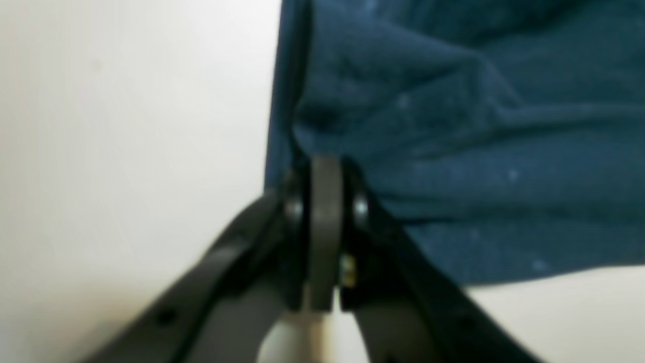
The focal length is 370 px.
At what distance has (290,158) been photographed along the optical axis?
0.122 meters

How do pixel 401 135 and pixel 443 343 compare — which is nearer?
pixel 443 343

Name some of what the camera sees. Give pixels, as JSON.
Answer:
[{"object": "shirt", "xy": [519, 124]}]

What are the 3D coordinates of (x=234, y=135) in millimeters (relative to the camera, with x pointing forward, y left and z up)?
(120, 29, 15)

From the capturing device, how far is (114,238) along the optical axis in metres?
0.114

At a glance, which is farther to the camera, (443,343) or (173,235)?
(173,235)

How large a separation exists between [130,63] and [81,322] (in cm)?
8.3

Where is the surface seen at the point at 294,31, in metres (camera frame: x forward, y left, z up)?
(0.118, 0.009, 0.047)

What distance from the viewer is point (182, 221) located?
118 millimetres

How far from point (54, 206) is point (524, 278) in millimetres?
167

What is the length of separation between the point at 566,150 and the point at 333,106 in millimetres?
92

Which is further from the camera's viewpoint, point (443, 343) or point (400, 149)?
point (400, 149)

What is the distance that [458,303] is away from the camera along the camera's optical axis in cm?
6.6

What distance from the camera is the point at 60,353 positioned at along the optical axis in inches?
4.47

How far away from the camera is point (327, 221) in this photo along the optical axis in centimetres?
9.4

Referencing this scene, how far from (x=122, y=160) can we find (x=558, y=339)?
18.8 centimetres

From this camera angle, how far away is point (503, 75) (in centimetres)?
13.5

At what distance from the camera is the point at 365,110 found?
0.123 metres
